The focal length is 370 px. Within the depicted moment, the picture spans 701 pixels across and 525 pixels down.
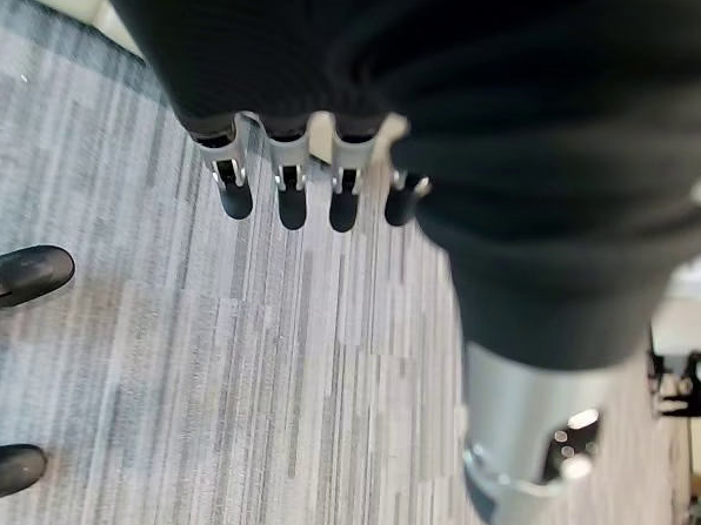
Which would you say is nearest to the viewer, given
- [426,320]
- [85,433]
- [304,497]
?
[85,433]

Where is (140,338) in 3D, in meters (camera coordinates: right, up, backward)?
(-0.345, -0.126, -0.599)

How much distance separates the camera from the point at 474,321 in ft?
0.207

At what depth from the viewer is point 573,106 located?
0.049m

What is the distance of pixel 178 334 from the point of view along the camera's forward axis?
63.9cm

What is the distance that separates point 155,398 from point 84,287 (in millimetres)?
211

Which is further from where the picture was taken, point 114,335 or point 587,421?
point 114,335

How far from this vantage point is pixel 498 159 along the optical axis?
1.98 inches

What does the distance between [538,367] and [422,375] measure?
3.703ft

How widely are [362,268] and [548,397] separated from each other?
93.1cm

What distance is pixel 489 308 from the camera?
59 mm

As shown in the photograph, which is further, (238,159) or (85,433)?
(85,433)

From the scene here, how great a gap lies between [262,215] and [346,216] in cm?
64.0

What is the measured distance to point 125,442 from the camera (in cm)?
56.5

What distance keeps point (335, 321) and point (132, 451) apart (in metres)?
0.479

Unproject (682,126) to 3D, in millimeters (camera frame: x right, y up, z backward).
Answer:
(37, 15, -41)

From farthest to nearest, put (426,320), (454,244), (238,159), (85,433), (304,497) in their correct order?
1. (426,320)
2. (304,497)
3. (85,433)
4. (238,159)
5. (454,244)

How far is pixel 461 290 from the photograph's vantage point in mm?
64

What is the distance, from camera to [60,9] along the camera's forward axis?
1.761ft

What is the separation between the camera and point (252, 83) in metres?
0.069

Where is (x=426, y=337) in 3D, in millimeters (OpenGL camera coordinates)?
(240, -240, -1155)

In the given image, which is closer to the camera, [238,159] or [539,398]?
[539,398]

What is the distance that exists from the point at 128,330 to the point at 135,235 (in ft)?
0.515
